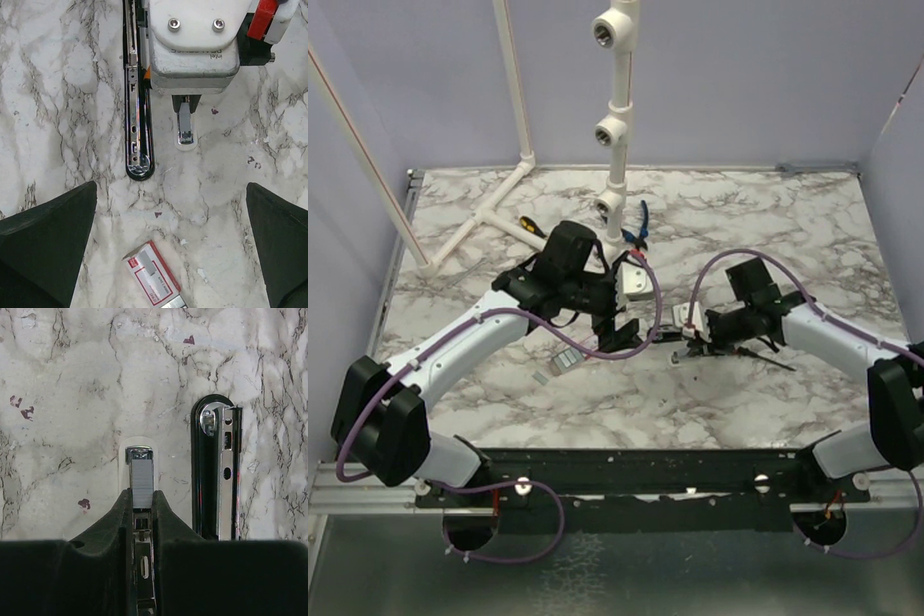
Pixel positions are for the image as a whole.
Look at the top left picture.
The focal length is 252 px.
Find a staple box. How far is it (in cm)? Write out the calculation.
Location: (151, 279)
Edges: (143, 289), (171, 272)
Apparent size = sqrt((171 - 143)^2 + (289 - 272)^2) = 33 px
Actual size: about 3.7 cm
Distance from the camera = focal length * actual size / apparent size = 252 * 3.7 / 33 = 28.3 cm
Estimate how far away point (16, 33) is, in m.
0.37
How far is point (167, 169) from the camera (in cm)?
32.5
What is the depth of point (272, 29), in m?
0.10
